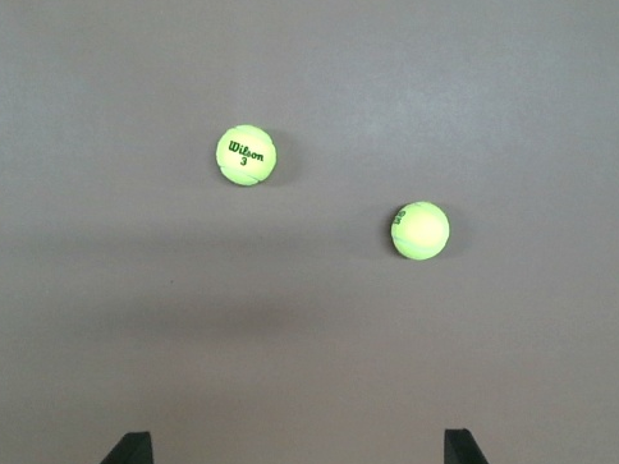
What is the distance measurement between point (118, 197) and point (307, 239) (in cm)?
24.4

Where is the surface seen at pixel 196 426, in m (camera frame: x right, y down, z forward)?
(-0.156, 0.269, 0.676)

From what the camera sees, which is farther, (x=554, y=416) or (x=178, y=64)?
(x=554, y=416)

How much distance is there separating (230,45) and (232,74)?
3.3 cm

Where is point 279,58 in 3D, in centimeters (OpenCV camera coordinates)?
(-3.5, -20.7, 60.2)

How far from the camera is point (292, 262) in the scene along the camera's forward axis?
0.637m

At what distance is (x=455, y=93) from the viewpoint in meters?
0.598

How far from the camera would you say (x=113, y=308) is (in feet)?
2.155

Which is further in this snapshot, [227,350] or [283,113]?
[227,350]

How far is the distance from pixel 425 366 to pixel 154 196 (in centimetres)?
41.6

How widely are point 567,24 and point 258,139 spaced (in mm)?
388

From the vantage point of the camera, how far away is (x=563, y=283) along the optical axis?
0.623 metres

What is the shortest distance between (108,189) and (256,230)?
19.2 centimetres

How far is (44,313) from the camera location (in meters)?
0.662

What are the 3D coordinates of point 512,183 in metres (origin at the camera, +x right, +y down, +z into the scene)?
(0.253, -0.060, 0.609)

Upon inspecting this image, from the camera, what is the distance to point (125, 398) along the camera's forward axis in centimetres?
67.5

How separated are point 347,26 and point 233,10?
0.135 m

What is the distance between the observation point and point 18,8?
0.608 meters

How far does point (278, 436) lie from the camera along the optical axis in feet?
2.206

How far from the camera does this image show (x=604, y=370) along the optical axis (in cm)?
63.7

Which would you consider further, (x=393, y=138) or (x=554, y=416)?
(x=554, y=416)
